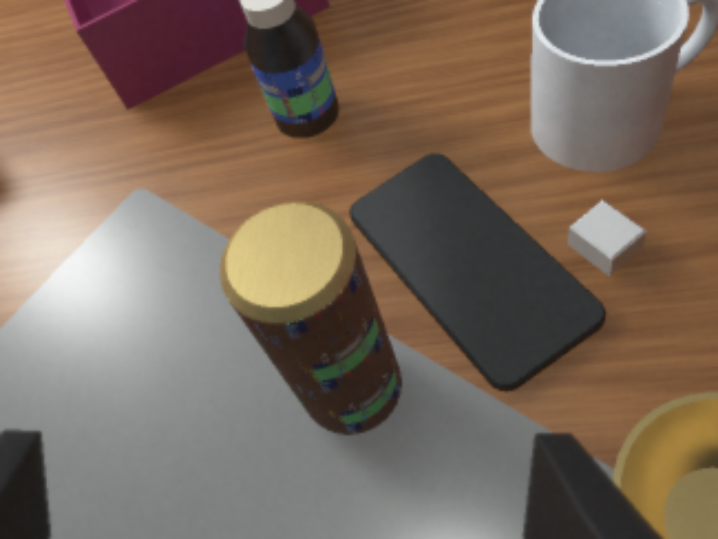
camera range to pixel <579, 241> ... 0.38 metres
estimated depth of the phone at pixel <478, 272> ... 0.39 metres
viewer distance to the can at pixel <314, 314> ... 0.25 metres
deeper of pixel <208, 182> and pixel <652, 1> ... Pixel <208, 182>
